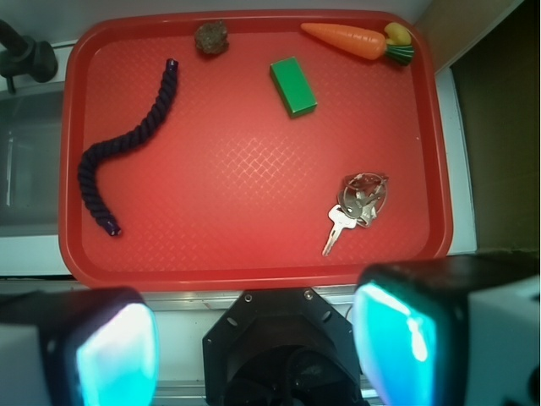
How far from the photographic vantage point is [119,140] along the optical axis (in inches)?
10.83

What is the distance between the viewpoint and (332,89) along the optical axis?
0.959 feet

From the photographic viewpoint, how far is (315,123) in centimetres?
29.0

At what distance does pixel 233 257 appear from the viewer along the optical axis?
277mm

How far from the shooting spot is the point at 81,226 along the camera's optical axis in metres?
0.277

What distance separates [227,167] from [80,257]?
17.3 cm

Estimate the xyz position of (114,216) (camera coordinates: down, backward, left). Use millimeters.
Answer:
(10, -278, 144)

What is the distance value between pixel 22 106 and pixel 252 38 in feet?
0.899

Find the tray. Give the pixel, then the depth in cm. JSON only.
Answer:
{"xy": [254, 271], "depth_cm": 27.3}

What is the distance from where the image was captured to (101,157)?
0.276 m

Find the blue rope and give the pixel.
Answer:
(127, 144)

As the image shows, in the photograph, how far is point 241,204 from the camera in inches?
11.10

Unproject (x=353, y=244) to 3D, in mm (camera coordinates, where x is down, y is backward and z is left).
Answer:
(38, -280, -97)

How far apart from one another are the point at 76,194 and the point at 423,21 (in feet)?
1.355

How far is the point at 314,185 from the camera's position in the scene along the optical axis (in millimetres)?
285

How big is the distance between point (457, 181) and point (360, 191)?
11.5cm
